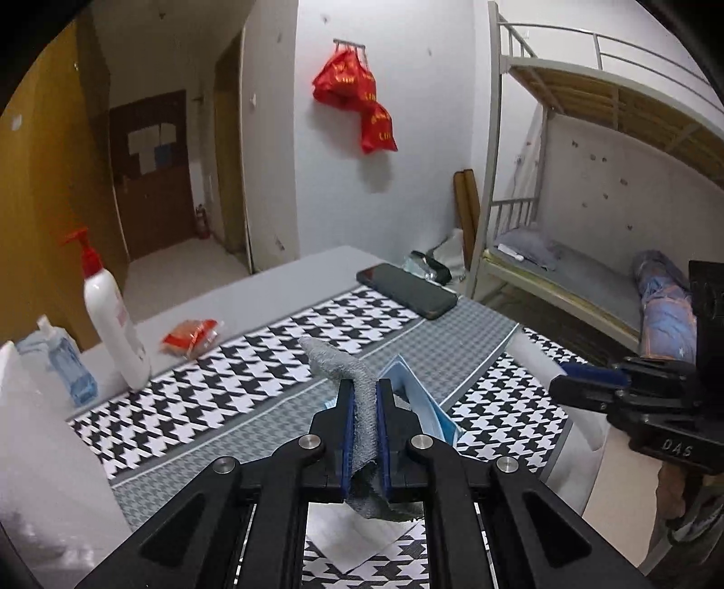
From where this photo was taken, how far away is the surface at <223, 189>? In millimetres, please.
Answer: 2199 mm.
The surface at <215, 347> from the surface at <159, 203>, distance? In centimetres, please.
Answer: 356.0 cm.
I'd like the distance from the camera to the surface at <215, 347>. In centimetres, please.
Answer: 32.5 cm.
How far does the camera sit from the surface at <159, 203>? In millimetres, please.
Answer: 2570 mm.
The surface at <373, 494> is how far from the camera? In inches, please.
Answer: 3.7 in.
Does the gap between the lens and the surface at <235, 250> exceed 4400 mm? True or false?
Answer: False.
